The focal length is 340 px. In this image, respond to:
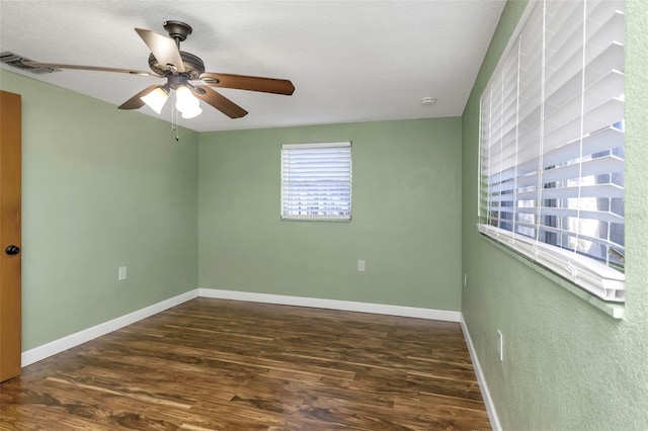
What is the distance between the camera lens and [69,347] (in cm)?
299

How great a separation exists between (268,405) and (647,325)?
2.06m

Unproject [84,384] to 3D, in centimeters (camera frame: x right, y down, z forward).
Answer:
(-167, 118, 239)

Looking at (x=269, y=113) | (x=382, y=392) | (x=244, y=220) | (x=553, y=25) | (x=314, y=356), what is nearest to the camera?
(x=553, y=25)

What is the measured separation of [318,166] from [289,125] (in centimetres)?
62

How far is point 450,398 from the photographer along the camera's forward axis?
2236 millimetres

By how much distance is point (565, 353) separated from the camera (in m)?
1.00

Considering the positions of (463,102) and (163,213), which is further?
(163,213)

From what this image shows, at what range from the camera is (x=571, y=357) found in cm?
96

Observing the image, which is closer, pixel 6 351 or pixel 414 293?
pixel 6 351

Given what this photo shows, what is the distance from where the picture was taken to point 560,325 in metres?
1.03

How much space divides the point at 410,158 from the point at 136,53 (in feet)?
9.22

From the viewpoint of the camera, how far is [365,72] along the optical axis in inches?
99.3

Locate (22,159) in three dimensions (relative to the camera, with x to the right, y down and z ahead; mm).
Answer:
(-2323, -433, 2646)

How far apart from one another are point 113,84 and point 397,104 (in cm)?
249

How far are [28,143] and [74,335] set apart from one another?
5.49 feet

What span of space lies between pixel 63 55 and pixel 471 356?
3.69m

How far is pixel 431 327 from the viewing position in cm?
357

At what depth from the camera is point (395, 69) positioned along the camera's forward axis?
8.07 ft

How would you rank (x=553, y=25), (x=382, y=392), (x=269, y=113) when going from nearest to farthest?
(x=553, y=25) < (x=382, y=392) < (x=269, y=113)

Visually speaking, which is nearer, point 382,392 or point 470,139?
point 382,392

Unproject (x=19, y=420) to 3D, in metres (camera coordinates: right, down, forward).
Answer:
(-1.77, 1.19, 2.00)

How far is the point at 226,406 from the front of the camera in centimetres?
214
